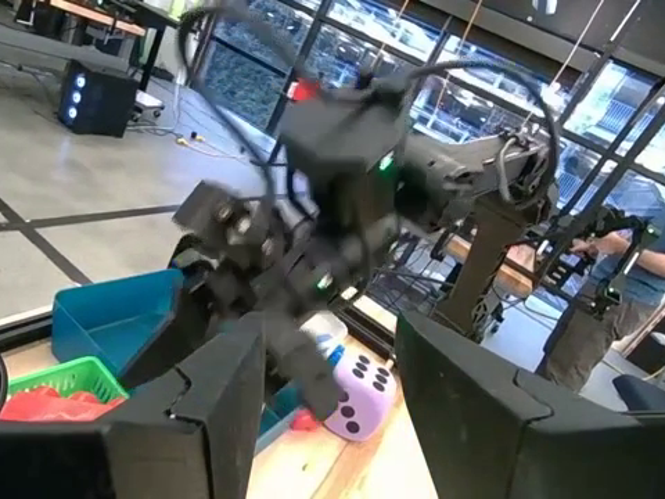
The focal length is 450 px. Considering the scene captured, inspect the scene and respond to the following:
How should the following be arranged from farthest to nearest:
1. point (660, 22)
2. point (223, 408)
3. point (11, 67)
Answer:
1. point (660, 22)
2. point (11, 67)
3. point (223, 408)

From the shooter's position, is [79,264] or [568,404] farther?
[79,264]

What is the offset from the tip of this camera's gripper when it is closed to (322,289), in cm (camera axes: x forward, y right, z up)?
(16.5, -0.8, -0.4)

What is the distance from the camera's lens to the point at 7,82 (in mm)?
3463

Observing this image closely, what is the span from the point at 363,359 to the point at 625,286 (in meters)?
1.629

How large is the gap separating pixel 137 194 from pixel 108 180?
0.693 feet

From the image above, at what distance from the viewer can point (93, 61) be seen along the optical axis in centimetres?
333.1

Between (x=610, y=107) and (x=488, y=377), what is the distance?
4.889 m

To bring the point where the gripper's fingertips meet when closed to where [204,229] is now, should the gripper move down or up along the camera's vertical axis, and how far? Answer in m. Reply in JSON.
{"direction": "up", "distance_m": 0.031}

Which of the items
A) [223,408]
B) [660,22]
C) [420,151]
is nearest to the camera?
[223,408]

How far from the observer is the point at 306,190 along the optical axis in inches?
10.05

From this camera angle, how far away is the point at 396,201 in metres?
0.314

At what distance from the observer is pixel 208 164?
13.324 feet

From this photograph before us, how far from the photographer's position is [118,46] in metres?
3.538

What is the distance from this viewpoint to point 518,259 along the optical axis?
2119 millimetres

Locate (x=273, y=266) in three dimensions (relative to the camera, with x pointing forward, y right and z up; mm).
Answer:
(263, -35, -10)

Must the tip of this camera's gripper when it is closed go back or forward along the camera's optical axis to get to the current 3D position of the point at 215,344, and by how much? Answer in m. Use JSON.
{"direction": "back", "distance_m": 0.026}

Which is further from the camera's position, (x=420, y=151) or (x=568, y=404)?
(x=420, y=151)

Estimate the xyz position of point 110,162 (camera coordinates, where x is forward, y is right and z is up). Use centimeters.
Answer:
(310.1, -160.1, 62.3)

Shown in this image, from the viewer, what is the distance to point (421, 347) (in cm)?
9.2

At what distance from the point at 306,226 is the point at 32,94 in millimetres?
4276

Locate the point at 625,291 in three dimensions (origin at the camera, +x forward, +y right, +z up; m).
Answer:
(1.806, 1.122, -0.163)

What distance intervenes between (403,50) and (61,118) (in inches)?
126.30

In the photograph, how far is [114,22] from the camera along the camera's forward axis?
3.255 m

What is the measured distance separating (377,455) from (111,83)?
3571mm

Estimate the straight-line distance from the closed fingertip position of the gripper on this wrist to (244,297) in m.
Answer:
0.163

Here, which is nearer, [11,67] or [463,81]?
[11,67]
